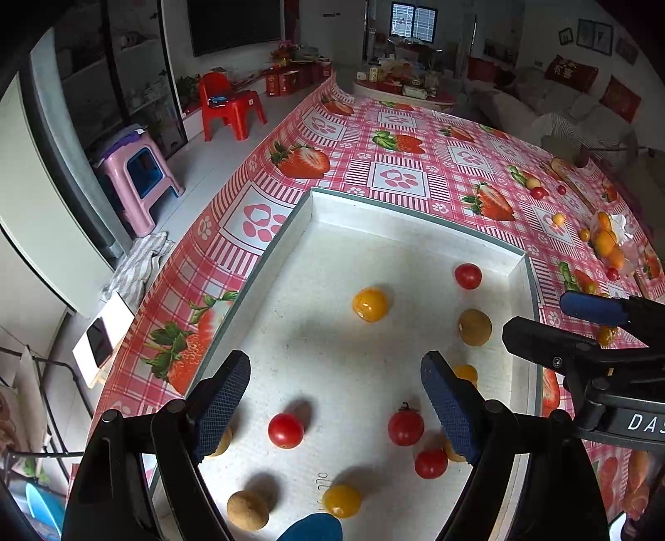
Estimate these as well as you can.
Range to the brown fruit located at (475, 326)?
Close to 155 mm.
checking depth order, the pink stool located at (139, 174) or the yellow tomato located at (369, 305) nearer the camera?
The yellow tomato, by the look of it.
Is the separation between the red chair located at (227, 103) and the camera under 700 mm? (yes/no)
No
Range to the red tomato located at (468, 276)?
About 188 mm.
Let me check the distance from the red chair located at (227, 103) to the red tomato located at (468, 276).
My estimate is 1860 mm.
